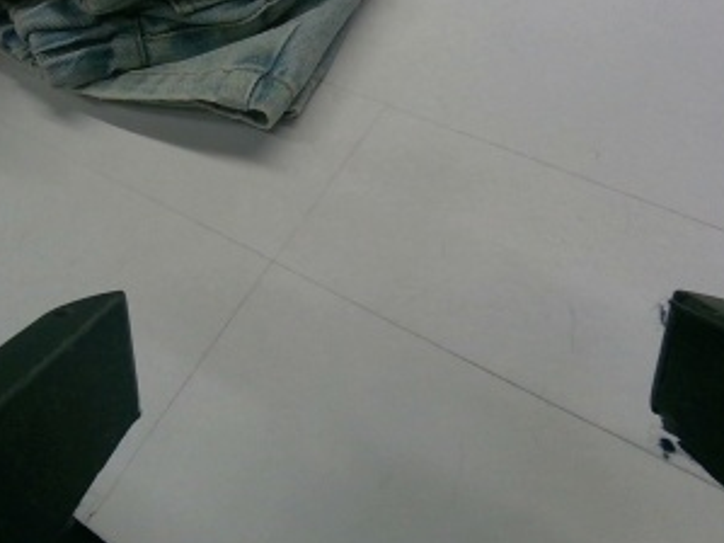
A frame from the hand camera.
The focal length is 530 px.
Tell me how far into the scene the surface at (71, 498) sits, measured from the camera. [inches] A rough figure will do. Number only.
3

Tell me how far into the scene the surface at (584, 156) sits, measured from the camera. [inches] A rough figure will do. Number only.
9

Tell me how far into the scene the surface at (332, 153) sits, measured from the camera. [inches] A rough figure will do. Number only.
9

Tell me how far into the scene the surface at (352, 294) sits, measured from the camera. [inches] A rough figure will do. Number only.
8

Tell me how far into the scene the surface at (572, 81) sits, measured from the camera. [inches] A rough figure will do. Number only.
10

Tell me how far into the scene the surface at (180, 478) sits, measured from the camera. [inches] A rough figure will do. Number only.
7

